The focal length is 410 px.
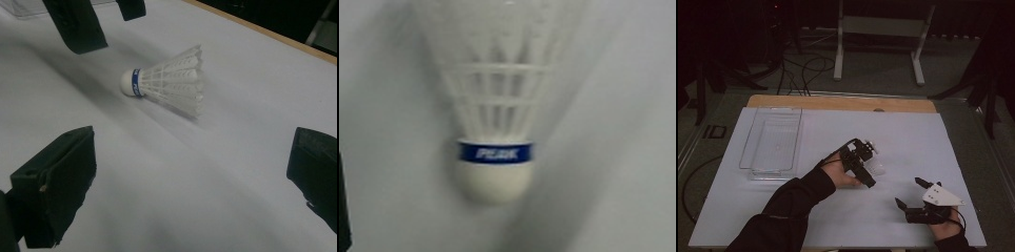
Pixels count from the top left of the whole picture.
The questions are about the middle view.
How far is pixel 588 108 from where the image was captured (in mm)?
163

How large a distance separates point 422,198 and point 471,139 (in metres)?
0.035

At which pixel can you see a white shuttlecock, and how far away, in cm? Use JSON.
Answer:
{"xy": [498, 89], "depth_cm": 12.5}

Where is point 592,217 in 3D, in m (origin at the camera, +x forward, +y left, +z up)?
(0.156, -0.033, -0.035)

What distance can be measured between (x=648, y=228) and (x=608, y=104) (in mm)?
51

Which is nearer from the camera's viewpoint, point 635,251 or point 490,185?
point 490,185

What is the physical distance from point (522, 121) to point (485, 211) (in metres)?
0.042

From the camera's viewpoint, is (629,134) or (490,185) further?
(629,134)

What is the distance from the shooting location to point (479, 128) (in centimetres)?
13.0

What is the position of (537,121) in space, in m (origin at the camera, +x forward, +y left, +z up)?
(0.160, -0.012, 0.002)

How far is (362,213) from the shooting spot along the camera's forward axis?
147 millimetres

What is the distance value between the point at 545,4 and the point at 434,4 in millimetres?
32

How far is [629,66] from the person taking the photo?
0.167 meters

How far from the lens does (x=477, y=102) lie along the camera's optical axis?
12.7cm

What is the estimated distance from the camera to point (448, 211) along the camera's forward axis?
150mm

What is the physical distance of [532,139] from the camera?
0.519 ft

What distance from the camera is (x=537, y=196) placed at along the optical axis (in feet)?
0.508
